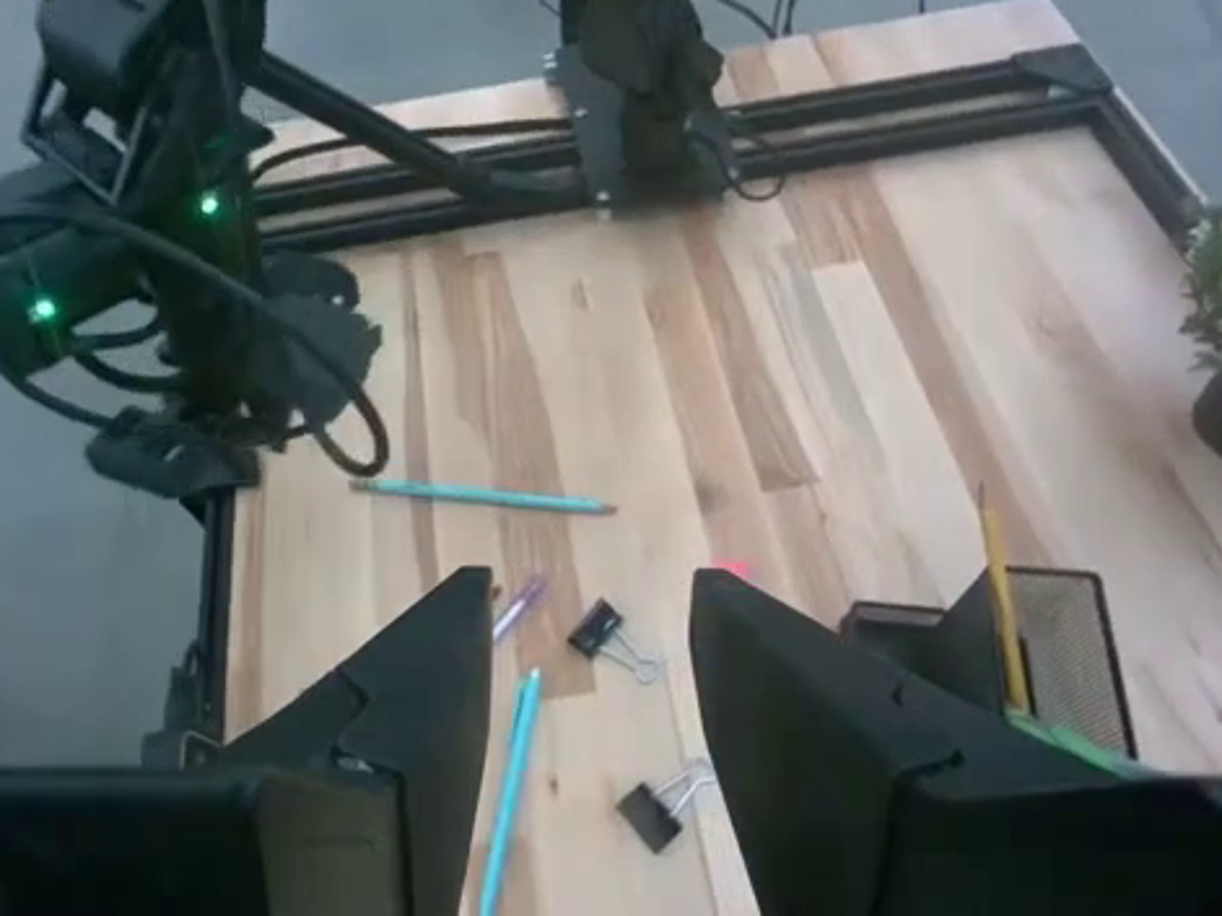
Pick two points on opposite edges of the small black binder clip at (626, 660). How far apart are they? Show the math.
True size ≈ 5.6 cm
Edge pixels: (584, 618), (650, 684)
Size in the image = √((650 − 584)² + (684 − 618)²) = 93 px
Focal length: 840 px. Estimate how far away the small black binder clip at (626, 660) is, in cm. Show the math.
Depth = focal length × true size ÷ size in the image = 840 × 5.6 ÷ 93 = 50.6 cm
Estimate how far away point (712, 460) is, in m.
0.581
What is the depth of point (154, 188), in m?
0.341
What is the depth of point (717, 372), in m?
0.618
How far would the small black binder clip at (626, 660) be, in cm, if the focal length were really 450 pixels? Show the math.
Depth = focal length × true size ÷ size in the image = 450 × 5.6 ÷ 93 = 27.1 cm
